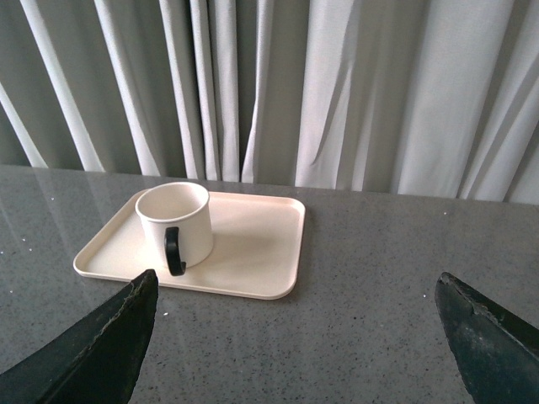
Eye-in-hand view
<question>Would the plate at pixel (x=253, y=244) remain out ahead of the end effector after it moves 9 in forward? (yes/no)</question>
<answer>yes</answer>
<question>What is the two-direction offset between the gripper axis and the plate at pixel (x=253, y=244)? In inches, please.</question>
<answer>left: 1.3 in / down: 9.2 in</answer>
